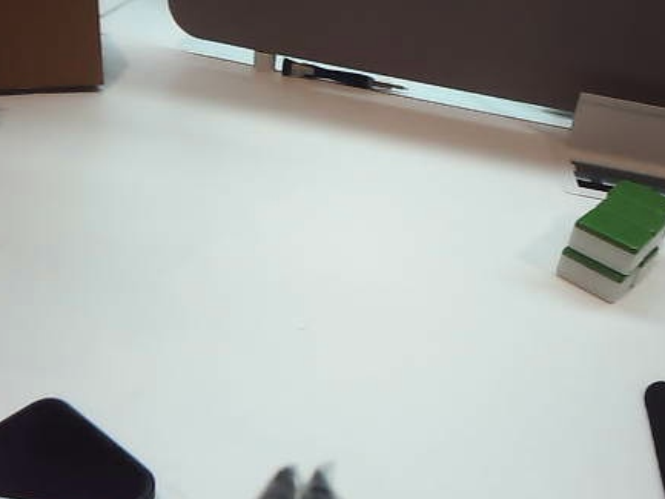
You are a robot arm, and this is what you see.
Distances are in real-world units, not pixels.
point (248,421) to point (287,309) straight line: 8.9 centimetres.
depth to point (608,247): 45.3 centimetres.
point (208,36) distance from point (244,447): 52.8 centimetres.
